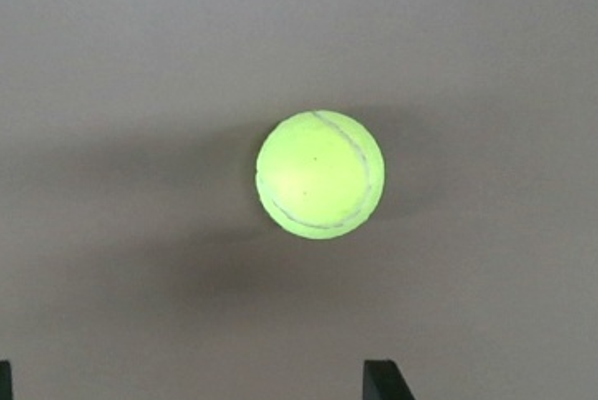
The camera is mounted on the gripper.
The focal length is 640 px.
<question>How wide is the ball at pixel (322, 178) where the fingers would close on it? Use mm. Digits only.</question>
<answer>65</answer>
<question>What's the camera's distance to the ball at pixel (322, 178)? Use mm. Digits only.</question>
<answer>314</answer>
